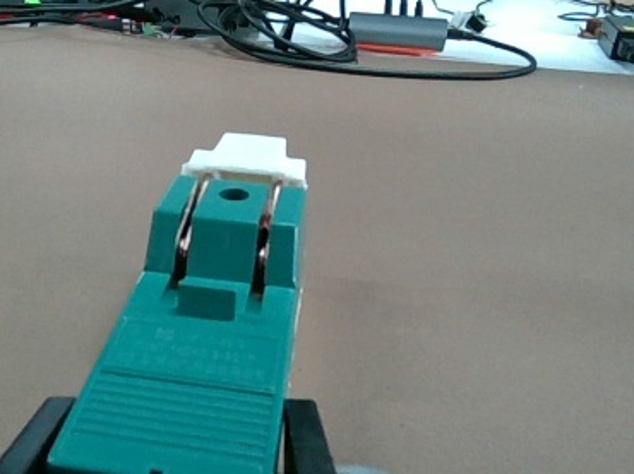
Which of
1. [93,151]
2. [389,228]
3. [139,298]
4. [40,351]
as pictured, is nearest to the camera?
[139,298]

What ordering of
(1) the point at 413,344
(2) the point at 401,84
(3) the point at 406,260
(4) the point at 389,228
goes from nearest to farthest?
1. (1) the point at 413,344
2. (3) the point at 406,260
3. (4) the point at 389,228
4. (2) the point at 401,84

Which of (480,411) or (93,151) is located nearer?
(480,411)

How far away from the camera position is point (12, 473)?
0.120m

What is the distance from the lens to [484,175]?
359 mm

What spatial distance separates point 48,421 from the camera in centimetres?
14.1

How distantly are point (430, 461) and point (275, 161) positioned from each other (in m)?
0.099

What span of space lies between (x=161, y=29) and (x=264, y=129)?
0.283 m

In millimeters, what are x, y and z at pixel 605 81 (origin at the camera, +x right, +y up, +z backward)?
(240, 132, -586)

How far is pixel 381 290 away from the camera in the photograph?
245 mm

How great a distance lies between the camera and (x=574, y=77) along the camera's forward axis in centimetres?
59.0

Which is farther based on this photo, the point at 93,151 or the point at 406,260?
the point at 93,151

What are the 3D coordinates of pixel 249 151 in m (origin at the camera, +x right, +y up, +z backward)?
(-0.023, 0.028, -0.217)

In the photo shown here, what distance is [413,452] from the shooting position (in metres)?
0.175

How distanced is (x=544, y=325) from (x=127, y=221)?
16.3 cm

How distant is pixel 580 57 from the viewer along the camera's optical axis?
0.720m

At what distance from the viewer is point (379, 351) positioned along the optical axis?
0.694 feet

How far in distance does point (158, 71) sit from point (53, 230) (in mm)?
268

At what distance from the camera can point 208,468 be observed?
0.126m

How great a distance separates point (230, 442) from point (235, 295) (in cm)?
4.3

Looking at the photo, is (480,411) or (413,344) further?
(413,344)

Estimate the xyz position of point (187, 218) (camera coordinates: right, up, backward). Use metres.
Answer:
(-0.036, 0.005, -0.184)

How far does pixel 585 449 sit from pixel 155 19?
1.835 feet
